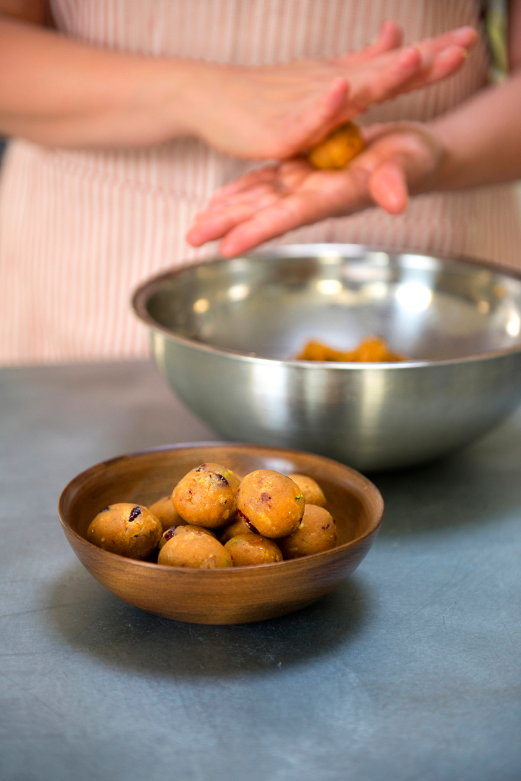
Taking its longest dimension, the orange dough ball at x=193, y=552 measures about 33 millimetres.
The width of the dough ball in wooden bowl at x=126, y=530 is 36 millimetres.
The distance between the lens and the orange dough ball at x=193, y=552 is 555 millimetres.
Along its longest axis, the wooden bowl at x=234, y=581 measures 151 millimetres.
